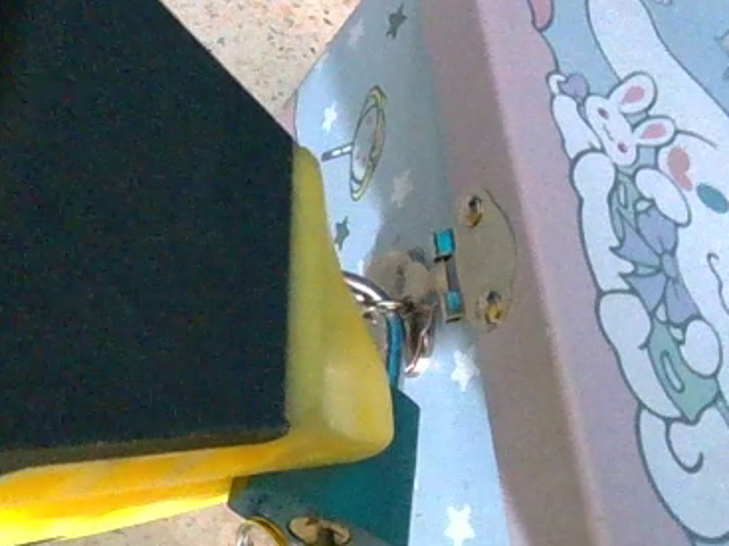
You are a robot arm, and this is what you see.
Estimate the distance from the camera to the point at column 90, row 36.
Around 7.1 cm
Need depth of the point at column 718, row 349 from the camera.
Around 12.8 cm
does the camera sit more than 9 cm from the point at column 496, row 230
Write 1 for yes and 0 for no.
1
Camera distance of the point at column 135, row 177?
Around 6.8 cm
How far off is the point at column 189, row 18 from whoever took this picture?
Around 23.2 cm
